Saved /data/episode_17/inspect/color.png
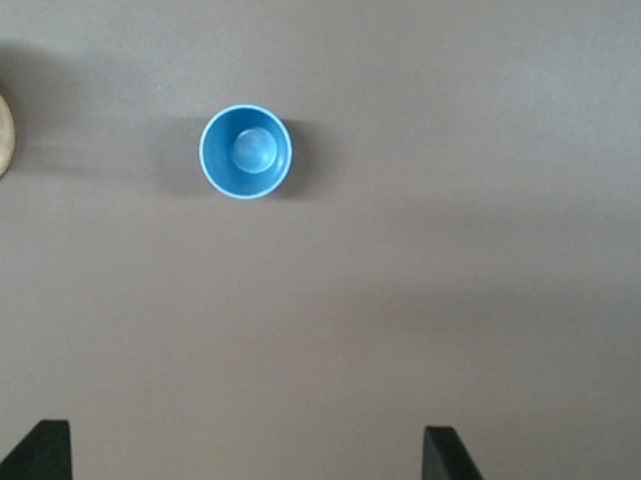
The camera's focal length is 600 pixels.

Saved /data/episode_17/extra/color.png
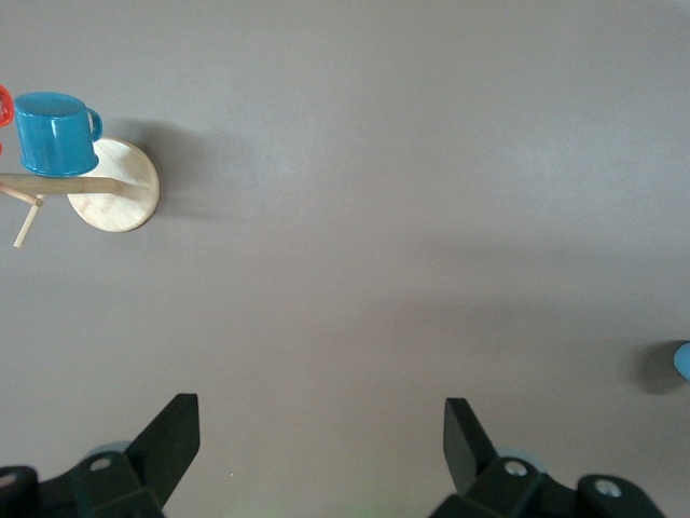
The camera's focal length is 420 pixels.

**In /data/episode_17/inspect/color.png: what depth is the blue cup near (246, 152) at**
Close to 60.4 centimeters.

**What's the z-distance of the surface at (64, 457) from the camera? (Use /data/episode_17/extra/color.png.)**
67.3 centimeters from the camera.

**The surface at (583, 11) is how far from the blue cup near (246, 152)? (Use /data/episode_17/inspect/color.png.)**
About 35.9 centimeters apart.

